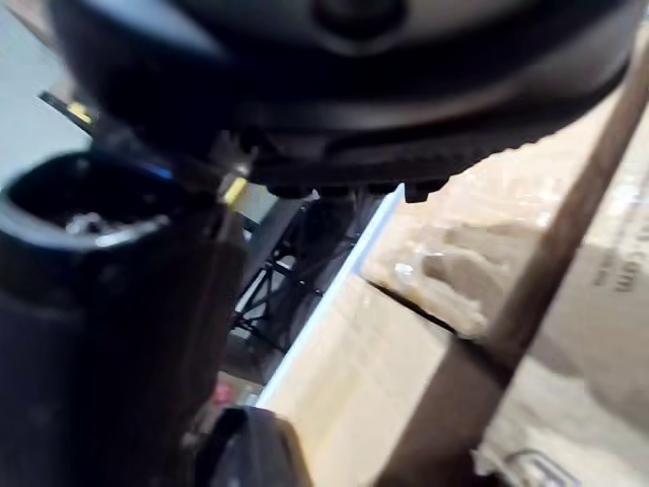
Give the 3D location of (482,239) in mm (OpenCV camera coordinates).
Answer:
(86, -5, 176)

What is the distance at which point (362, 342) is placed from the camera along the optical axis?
0.20 metres

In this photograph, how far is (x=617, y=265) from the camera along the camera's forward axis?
13.1 cm

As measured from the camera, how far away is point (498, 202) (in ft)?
0.60

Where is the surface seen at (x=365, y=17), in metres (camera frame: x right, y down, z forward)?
(0.005, -0.032, 0.042)

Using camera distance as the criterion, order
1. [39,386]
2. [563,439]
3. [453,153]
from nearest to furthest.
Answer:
[39,386]
[453,153]
[563,439]

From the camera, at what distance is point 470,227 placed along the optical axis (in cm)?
18.7

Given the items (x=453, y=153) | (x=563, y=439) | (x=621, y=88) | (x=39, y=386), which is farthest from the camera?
(x=621, y=88)

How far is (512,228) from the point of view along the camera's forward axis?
0.550 ft

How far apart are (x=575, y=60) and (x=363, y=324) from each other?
0.594 feet

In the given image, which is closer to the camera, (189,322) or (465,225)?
(189,322)

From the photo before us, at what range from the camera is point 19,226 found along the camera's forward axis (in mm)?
40

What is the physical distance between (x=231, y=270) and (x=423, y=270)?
155mm

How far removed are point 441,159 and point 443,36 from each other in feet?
0.08

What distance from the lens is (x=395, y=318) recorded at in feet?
0.61

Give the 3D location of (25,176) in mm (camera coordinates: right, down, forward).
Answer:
(-45, -11, 45)

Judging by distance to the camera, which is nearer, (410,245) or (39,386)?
(39,386)

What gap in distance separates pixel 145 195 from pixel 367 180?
4.5cm

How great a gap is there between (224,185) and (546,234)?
16.0 centimetres

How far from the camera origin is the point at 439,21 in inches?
1.68

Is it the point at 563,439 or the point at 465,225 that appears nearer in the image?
the point at 563,439

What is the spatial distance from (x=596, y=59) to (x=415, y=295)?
15.3 centimetres

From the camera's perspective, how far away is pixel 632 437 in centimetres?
10.0
